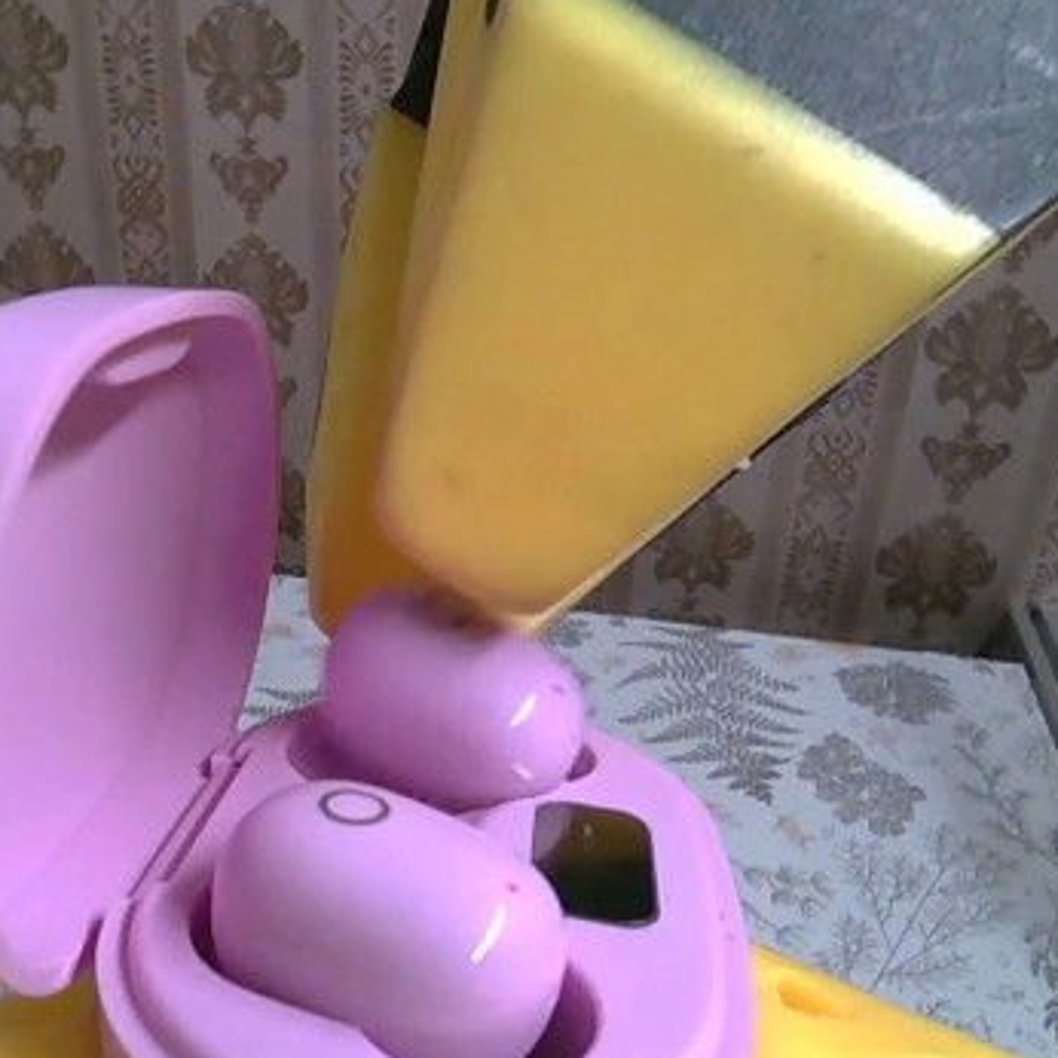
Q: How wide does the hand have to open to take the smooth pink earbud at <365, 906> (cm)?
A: 1.2 centimetres
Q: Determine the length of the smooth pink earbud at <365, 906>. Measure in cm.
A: 2.0 centimetres
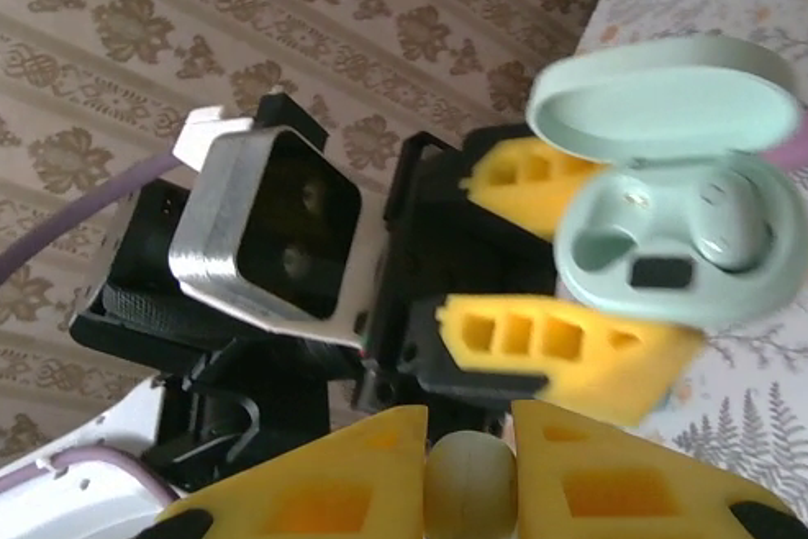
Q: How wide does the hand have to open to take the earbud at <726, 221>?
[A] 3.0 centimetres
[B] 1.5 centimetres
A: [B]
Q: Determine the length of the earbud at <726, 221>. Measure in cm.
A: 2.2 centimetres
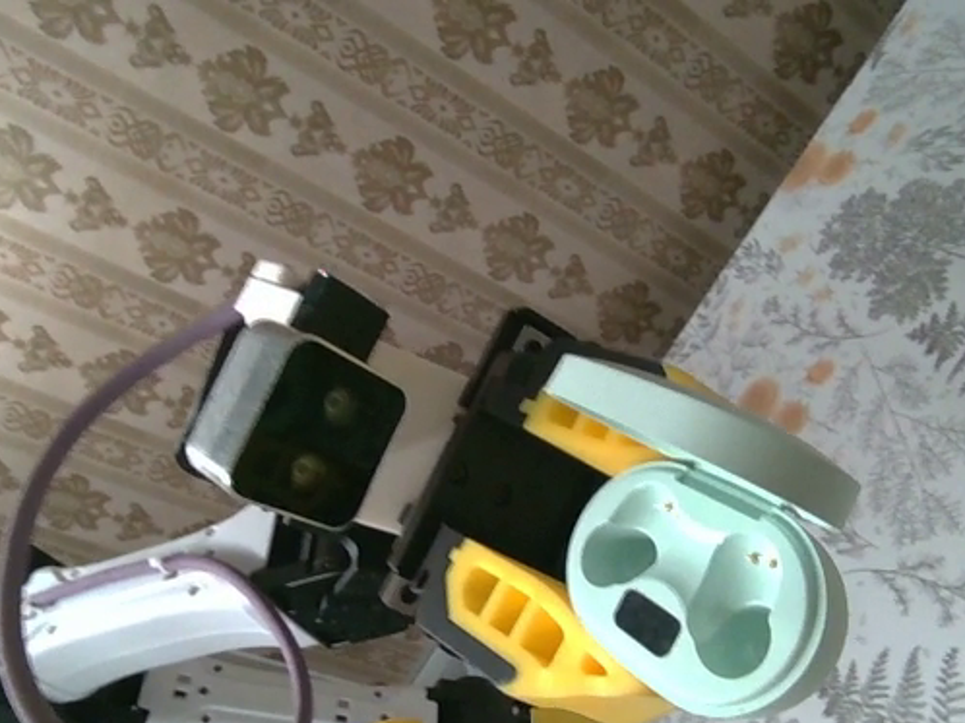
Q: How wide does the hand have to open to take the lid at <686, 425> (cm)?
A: 1.0 centimetres
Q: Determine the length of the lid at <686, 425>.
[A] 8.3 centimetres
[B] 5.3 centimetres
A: [B]
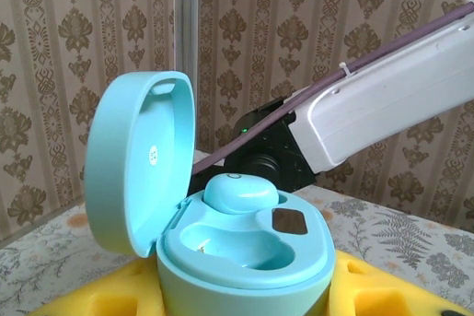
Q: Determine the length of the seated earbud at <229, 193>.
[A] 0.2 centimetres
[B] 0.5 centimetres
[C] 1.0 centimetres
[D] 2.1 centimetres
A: [D]
